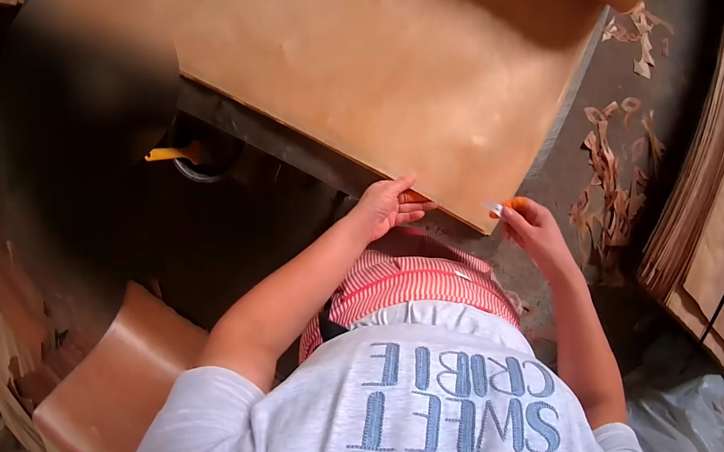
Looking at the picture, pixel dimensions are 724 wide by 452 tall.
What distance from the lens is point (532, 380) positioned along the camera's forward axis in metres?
0.21

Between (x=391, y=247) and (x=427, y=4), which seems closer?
(x=427, y=4)

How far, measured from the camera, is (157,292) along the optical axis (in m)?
1.44

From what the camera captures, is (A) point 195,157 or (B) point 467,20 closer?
(B) point 467,20

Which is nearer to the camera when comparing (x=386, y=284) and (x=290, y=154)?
(x=386, y=284)

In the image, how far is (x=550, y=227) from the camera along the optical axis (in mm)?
391

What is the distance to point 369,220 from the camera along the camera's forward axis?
447mm

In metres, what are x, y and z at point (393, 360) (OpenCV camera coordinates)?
(0.021, 0.092, 0.222)

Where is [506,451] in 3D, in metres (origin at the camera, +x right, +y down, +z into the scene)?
(0.086, 0.140, 0.163)

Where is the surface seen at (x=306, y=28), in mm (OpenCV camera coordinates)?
(-92, -309, 473)

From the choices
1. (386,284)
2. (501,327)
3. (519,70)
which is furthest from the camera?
(519,70)

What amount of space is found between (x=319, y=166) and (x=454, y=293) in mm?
280

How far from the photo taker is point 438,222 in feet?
1.78

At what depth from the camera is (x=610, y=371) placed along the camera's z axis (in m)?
0.32

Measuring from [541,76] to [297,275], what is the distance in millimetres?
485

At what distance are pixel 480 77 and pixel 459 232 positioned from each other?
9.93 inches

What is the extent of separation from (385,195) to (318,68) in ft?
0.73

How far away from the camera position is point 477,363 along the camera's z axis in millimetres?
229

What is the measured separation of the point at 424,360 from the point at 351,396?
58mm

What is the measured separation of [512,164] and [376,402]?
44.4 centimetres

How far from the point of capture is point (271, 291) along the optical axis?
1.183 ft

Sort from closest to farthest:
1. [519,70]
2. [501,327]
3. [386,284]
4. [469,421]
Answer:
[469,421], [501,327], [386,284], [519,70]

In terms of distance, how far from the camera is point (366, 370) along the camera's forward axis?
0.708ft
